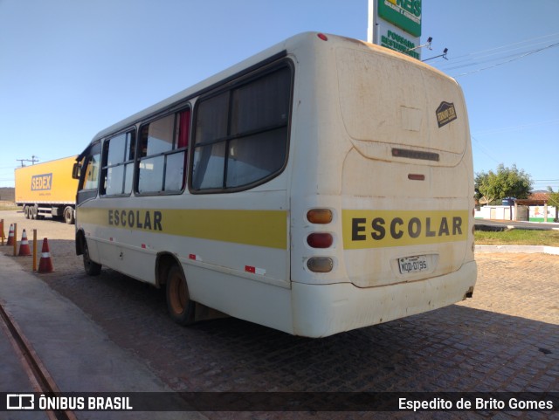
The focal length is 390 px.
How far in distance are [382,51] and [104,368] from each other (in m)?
3.92

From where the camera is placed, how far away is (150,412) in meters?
2.96

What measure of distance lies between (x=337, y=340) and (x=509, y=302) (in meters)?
3.63

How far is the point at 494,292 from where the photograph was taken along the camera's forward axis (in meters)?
7.09

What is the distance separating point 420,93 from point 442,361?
2.67 metres

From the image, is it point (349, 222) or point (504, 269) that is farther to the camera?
point (504, 269)

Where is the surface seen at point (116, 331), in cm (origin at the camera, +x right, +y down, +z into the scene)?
(-201, 150, 483)

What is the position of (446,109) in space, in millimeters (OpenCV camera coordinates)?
(1722, -1034, 4031)

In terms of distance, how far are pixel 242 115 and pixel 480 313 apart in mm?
4554

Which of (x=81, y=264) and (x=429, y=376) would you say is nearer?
(x=429, y=376)

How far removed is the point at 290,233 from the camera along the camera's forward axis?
3.07 m

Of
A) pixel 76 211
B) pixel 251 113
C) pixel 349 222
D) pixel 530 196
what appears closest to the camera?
pixel 349 222

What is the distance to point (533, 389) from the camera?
3.36 metres

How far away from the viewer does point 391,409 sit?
9.97 ft

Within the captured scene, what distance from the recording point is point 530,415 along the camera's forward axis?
117 inches

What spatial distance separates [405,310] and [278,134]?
1.91 m

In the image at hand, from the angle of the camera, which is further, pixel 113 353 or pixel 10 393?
pixel 113 353

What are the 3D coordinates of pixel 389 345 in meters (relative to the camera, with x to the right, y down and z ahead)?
(1.22, 1.51, 4.37)

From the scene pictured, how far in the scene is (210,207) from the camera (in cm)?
404

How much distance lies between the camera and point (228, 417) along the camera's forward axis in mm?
2906

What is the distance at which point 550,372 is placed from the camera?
3707mm

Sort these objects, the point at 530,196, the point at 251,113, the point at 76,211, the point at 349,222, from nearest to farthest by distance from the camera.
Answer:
1. the point at 349,222
2. the point at 251,113
3. the point at 76,211
4. the point at 530,196

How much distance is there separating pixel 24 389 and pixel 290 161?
2905 mm
